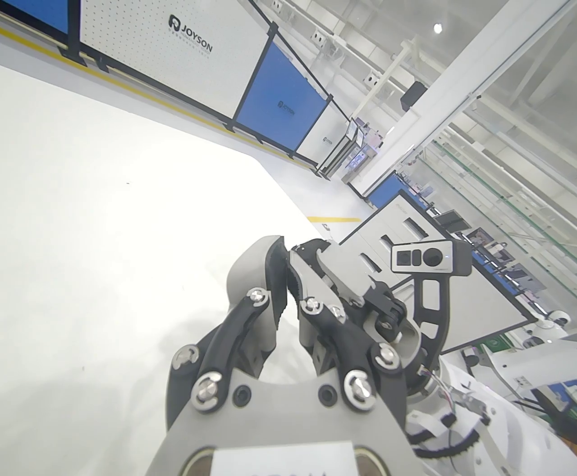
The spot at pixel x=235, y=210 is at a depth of 0.40 m.
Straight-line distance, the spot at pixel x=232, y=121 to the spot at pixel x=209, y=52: 0.63 m.
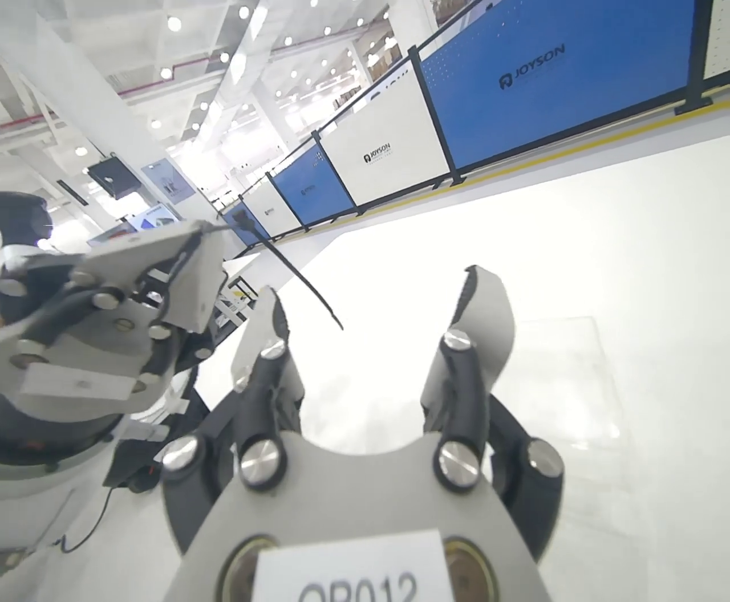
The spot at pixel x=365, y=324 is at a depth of 0.40 m.
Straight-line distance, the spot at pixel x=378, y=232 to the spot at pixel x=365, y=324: 0.32 m.
